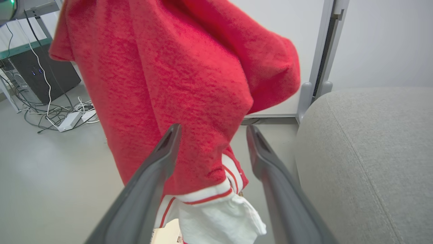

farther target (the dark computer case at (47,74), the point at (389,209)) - The dark computer case at (47,74).
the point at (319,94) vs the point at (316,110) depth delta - 11.3 inches.
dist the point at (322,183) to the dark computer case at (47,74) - 81.2 inches.
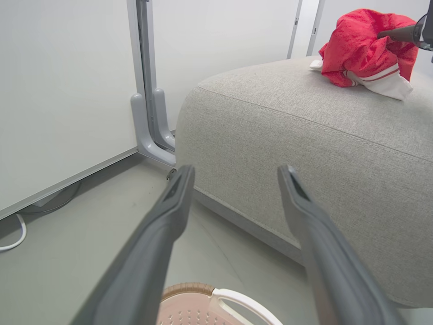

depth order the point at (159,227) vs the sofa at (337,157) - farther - The sofa at (337,157).
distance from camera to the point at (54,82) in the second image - 18.9 inches.
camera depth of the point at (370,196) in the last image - 10.6 inches.
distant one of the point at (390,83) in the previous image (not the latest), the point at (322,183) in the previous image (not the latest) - The point at (390,83) in the previous image (not the latest).
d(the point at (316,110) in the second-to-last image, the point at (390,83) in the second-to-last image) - 19.8 inches.
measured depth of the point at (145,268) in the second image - 2.6 inches.
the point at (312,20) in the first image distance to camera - 21.9 inches.
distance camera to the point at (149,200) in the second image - 25.4 inches.
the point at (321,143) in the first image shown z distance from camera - 14.0 inches.
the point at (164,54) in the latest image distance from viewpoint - 26.6 inches.
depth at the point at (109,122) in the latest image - 24.3 inches.
